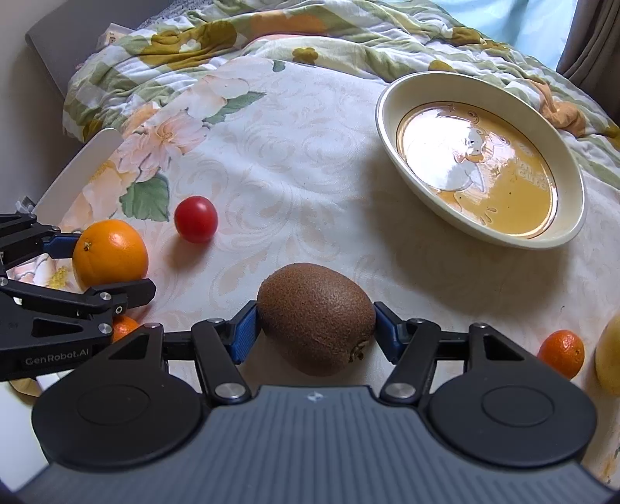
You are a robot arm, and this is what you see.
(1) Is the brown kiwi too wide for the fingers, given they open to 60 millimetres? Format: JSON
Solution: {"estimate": false}
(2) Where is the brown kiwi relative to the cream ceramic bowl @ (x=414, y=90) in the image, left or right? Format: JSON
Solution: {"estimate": "left"}
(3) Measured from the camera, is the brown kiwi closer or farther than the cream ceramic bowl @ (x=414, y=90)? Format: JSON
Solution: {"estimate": "closer"}
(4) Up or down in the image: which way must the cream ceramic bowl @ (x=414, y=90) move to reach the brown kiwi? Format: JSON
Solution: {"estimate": "down"}
